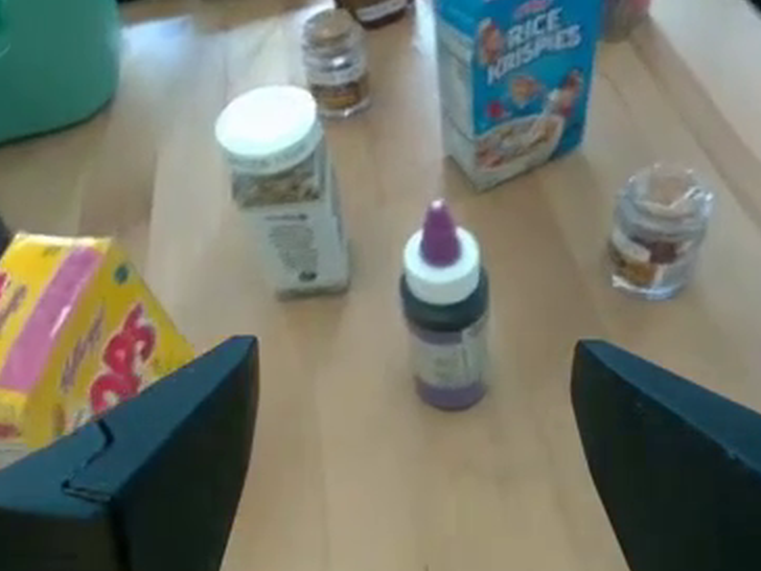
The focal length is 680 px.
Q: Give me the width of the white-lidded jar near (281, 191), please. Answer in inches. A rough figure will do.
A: about 2 inches
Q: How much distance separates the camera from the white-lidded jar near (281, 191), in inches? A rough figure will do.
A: about 12 inches
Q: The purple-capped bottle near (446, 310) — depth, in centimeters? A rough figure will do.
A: about 25 centimeters
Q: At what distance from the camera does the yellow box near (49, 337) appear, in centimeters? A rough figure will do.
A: about 22 centimeters
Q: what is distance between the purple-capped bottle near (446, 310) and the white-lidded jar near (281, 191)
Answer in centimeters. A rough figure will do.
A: about 10 centimeters
